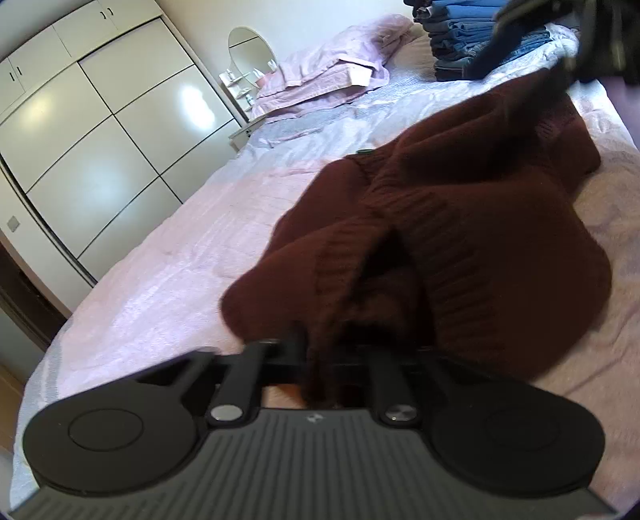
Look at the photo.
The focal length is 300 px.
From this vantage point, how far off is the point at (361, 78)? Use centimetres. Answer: about 84.6 cm
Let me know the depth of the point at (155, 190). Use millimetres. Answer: about 1848 mm
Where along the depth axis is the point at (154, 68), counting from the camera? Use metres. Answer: about 1.651 m
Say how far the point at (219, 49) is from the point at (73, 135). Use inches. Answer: about 47.4 in
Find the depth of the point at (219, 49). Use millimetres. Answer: about 1710 mm
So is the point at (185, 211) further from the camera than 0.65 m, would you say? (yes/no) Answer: yes
